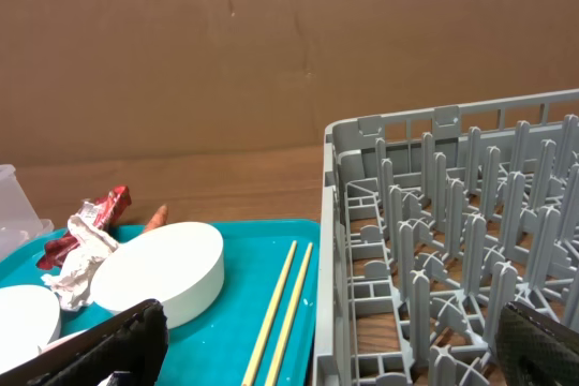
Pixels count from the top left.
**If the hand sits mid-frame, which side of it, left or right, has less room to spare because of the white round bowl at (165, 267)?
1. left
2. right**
1

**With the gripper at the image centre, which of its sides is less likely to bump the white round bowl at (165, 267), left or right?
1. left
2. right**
2

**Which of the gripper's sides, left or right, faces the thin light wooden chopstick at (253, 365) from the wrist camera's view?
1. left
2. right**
1

